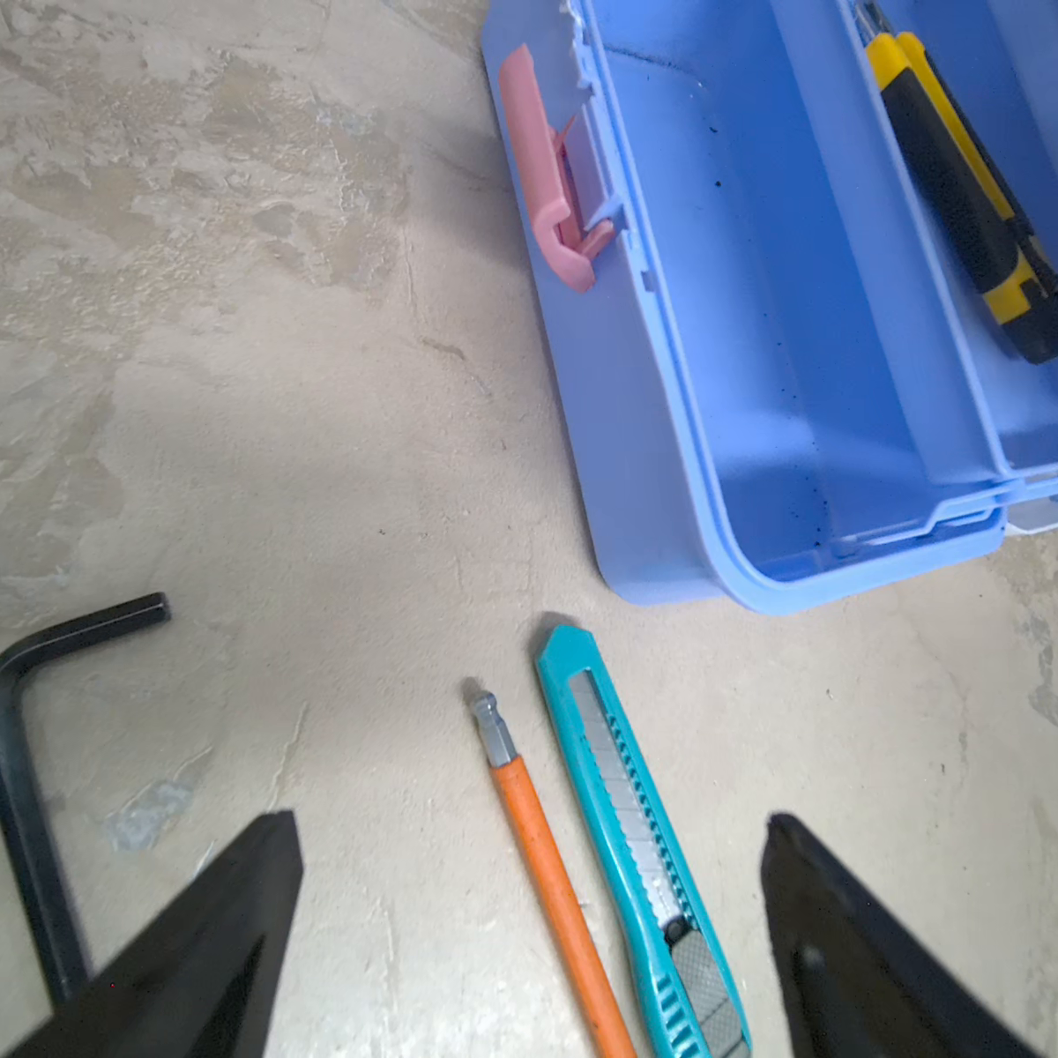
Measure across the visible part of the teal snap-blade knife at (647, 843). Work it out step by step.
Actual size ≈ 2.7 cm
Opposite edges: (599, 858), (674, 835)
Size in pixels = √((674 − 599)² + (858 − 835)²) = 78 px
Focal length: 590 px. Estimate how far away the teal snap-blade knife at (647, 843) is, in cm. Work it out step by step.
Distance from the camera = focal length × actual size / size in pixels = 590 × 2.7 / 78 = 20.4 cm
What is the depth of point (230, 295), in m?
0.20
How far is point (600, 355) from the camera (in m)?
0.20
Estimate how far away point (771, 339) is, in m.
0.30
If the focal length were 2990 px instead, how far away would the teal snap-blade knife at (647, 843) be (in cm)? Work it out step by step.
Distance from the camera = focal length × actual size / size in pixels = 2990 × 2.7 / 78 = 103.5 cm
